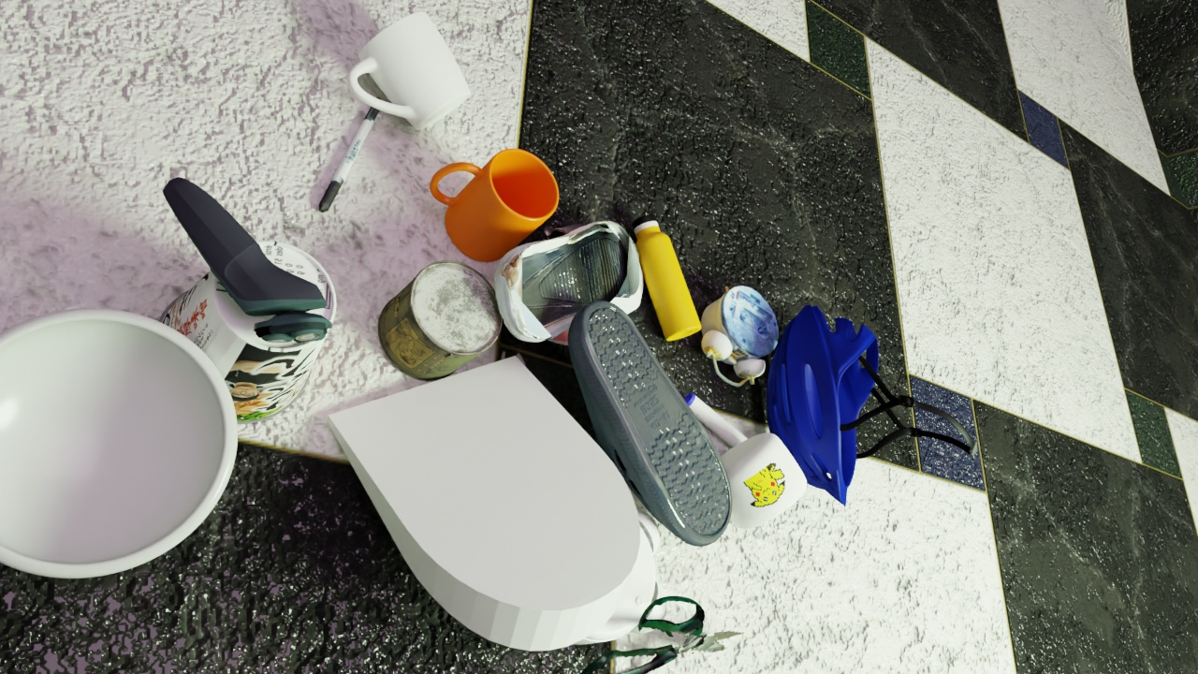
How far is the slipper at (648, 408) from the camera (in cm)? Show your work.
Edges: (573, 318), (719, 537)
Actual size across the line of sight: about 26.0 cm
Size in the image = sqrt((719 - 573)^2 + (537 - 318)^2) = 263 px
Focal length: about 860 px
Depth = focal length * actual size / size in the image = 860 * 26.0 / 263 = 85.0 cm
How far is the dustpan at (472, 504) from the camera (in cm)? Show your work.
Edges: (423, 384), (596, 642)
Actual size across the line of sight: about 26.2 cm
Size in the image = sqrt((596 - 423)^2 + (642 - 384)^2) = 311 px
Depth = focal length * actual size / size in the image = 860 * 26.2 / 311 = 72.5 cm
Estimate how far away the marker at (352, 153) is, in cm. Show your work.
Edges: (374, 107), (321, 212)
Actual size across the line of sight: about 11.2 cm
Size in the image = sqrt((374 - 321)^2 + (212 - 107)^2) = 118 px
Depth = focal length * actual size / size in the image = 860 * 11.2 / 118 = 81.6 cm
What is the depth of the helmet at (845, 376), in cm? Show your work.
Edges: (839, 317), (975, 457)
Actual size across the line of sight: about 22.2 cm
Size in the image = sqrt((975 - 839)^2 + (457 - 317)^2) = 195 px
Depth = focal length * actual size / size in the image = 860 * 22.2 / 195 = 97.9 cm
